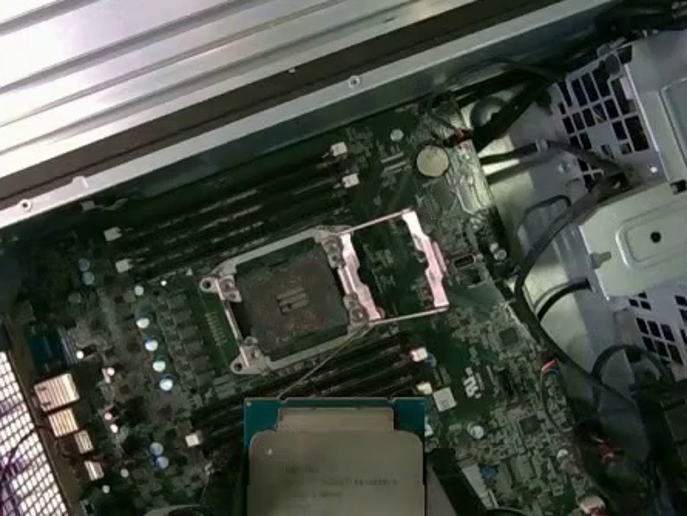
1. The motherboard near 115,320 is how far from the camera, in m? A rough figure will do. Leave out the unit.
0.38
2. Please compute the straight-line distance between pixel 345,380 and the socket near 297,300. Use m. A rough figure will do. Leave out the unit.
0.06
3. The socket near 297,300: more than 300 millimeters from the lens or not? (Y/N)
Y
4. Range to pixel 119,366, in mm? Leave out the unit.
378
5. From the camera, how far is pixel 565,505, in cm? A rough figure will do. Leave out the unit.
41
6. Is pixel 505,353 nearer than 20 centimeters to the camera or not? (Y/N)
N
